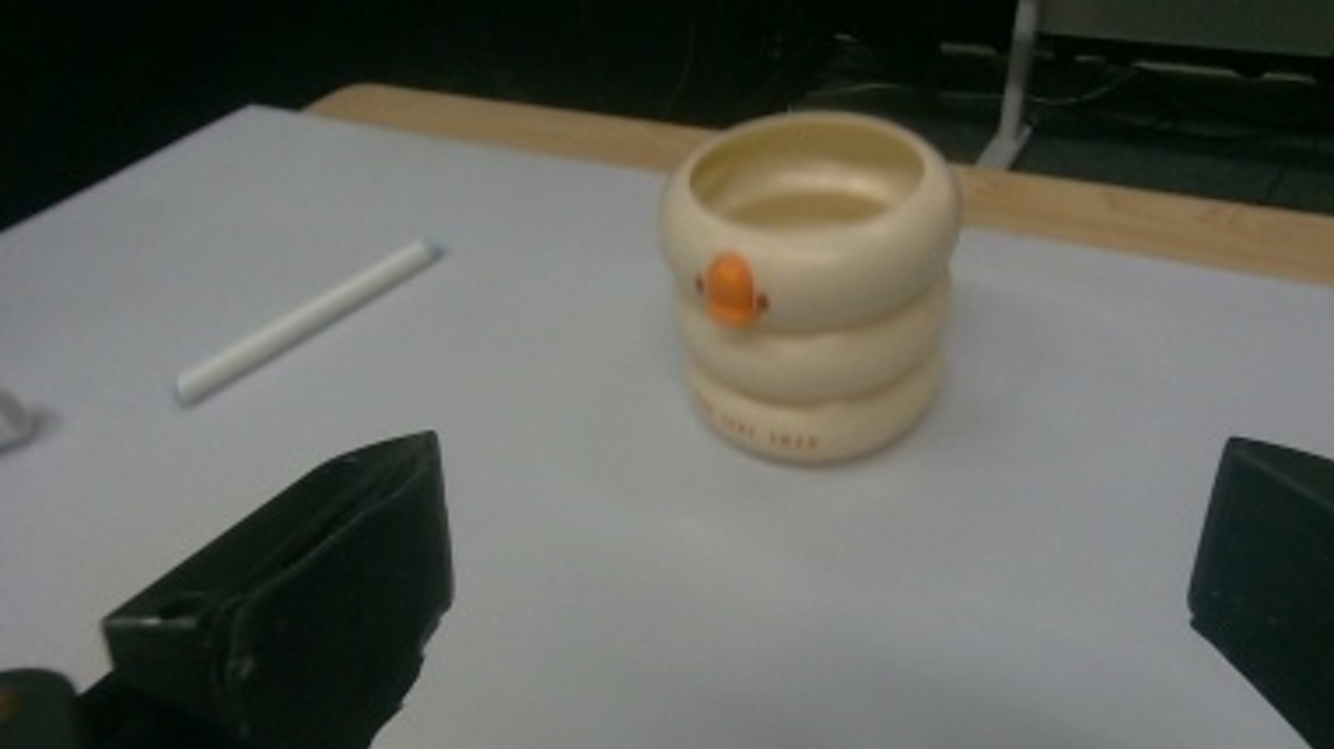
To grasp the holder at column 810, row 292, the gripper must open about 9.0 cm.
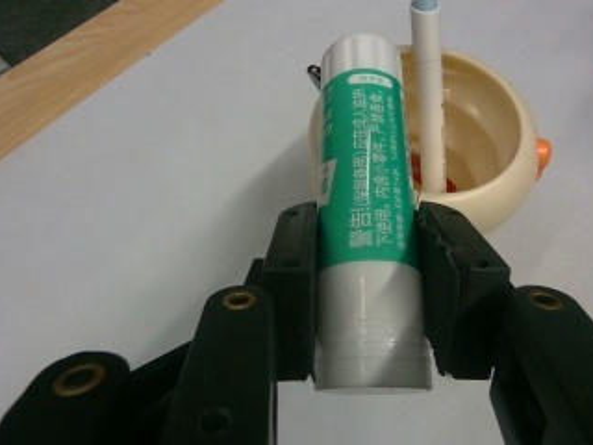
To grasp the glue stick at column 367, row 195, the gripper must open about 2.3 cm.
